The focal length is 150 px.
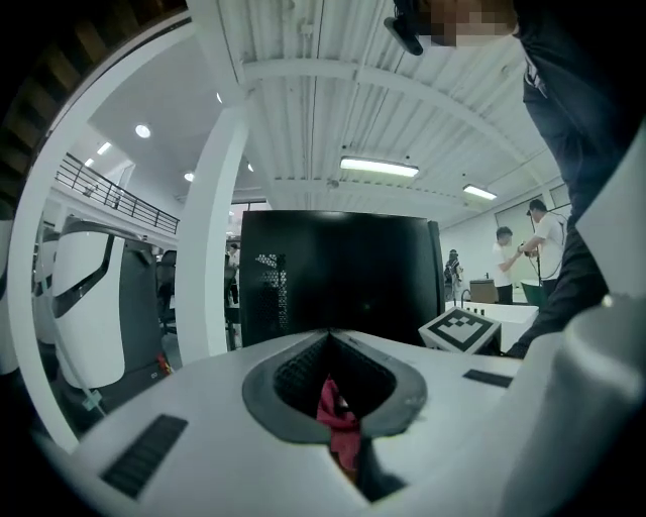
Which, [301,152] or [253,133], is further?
[301,152]

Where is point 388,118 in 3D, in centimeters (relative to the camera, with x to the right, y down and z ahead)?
(75.1, -166.7, 141.2)

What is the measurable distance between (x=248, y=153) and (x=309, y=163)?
0.984 m

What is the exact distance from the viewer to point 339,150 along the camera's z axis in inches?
79.12

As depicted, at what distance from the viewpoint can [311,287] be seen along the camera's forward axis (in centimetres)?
22.2

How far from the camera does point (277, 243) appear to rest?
22.2 cm

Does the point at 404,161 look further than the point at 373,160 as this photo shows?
Yes

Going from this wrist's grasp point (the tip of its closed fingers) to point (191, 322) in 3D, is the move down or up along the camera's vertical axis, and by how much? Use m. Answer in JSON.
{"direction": "down", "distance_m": 0.354}

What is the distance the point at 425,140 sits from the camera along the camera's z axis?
5.464 ft

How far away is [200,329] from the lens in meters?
0.691

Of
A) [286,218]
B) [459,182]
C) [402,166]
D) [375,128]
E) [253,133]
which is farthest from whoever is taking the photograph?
[459,182]

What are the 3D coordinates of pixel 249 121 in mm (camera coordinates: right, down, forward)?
(-758, -1318, 1120)

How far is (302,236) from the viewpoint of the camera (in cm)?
22.9

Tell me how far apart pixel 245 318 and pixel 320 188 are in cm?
287.3

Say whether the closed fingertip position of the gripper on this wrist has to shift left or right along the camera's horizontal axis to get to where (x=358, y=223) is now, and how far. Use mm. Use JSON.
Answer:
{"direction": "right", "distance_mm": 45}

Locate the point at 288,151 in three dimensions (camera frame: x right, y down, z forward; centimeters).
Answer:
(-57.2, -153.6, 198.2)

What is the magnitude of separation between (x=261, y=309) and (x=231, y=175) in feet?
4.035

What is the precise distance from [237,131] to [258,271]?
1.430m

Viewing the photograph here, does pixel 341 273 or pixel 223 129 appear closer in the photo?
pixel 341 273

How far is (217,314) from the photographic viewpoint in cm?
82.9

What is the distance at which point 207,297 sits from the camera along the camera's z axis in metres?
0.742

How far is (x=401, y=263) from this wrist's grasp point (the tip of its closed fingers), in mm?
189

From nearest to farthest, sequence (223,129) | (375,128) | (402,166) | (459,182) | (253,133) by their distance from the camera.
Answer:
(223,129) < (253,133) < (375,128) < (402,166) < (459,182)

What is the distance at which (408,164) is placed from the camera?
7.247 ft

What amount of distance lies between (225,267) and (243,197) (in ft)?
16.788

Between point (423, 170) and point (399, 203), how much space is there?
1.381m

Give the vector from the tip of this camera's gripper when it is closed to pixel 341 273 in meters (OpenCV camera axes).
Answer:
(0.015, -0.025, 0.120)
